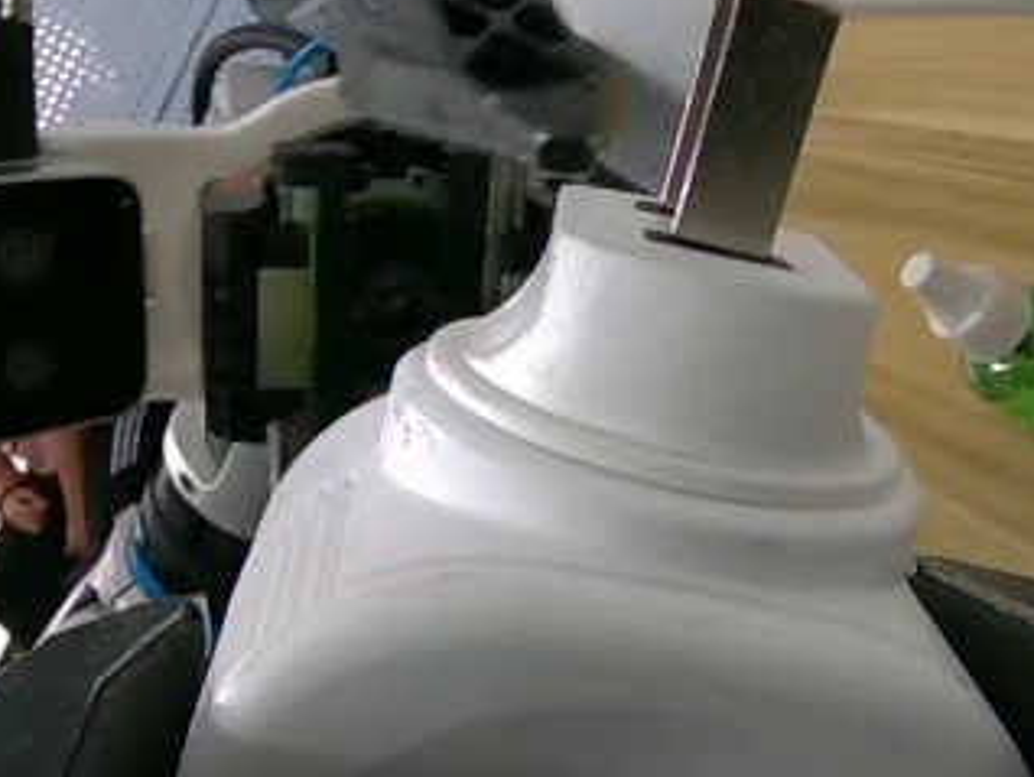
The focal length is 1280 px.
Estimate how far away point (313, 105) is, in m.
0.206
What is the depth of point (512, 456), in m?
0.078
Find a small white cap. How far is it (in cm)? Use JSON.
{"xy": [980, 307], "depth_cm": 40.3}
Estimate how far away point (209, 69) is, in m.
0.290
